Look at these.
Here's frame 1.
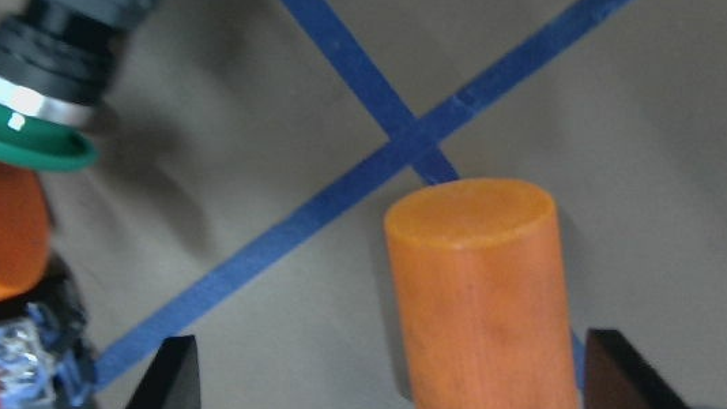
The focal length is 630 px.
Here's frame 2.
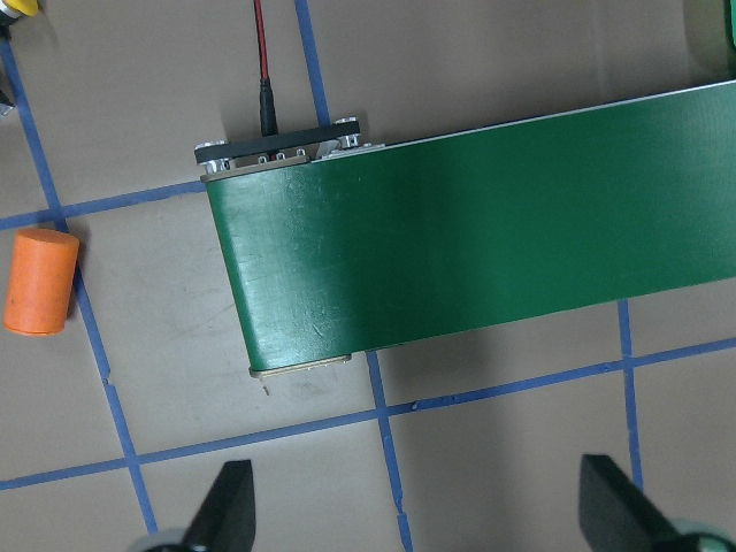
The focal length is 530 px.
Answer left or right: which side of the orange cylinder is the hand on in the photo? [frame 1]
Left.
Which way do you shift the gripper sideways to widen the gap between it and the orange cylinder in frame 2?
Right.
